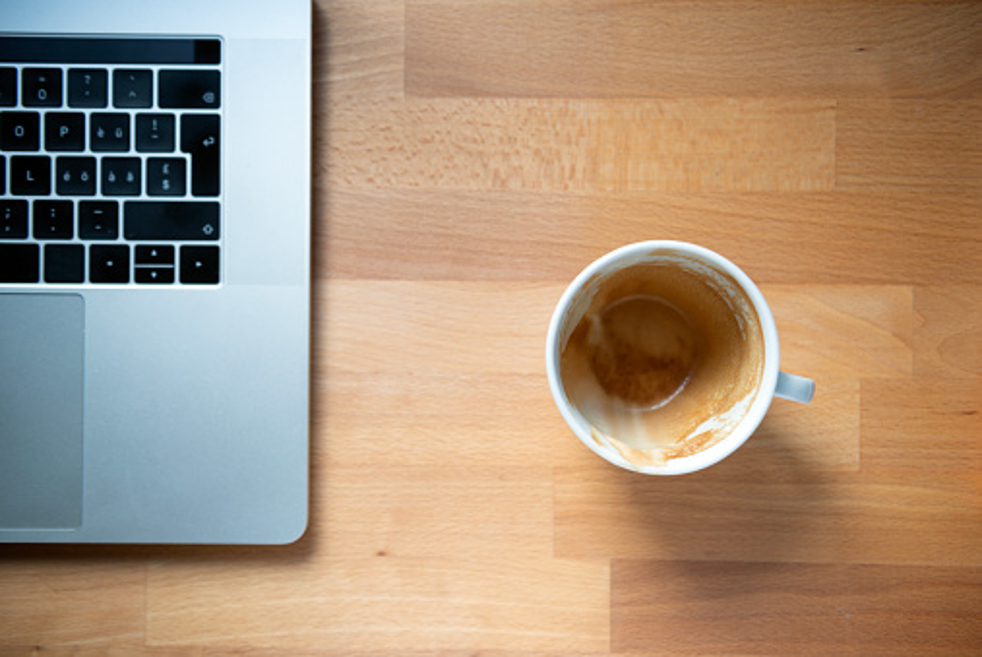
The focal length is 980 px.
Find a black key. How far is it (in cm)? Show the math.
Location: (171, 221)
Edges: (122, 219), (217, 221)
Size in pixels = sqrt((217 - 122)^2 + (221 - 219)^2) = 95 px
Real size ≈ 3.9 cm
Distance = focal length * real size / size in pixels = 980 * 3.9 / 95 = 40.2 cm
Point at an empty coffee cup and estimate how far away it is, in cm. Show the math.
Location: (665, 357)
Edges: (551, 324), (810, 400)
Size in pixels = sqrt((810 - 551)^2 + (400 - 324)^2) = 270 px
Real size ≈ 11.3 cm
Distance = focal length * real size / size in pixels = 980 * 11.3 / 270 = 41.0 cm
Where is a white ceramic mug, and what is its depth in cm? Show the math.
Location: (661, 256)
Edges: (558, 305), (808, 402)
Size in pixels = sqrt((808 - 558)^2 + (402 - 305)^2) = 268 px
Real size ≈ 10.2 cm
Distance = focal length * real size / size in pixels = 980 * 10.2 / 268 = 37.3 cm
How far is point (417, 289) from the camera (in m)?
0.43
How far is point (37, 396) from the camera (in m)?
0.42
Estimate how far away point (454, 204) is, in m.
0.43
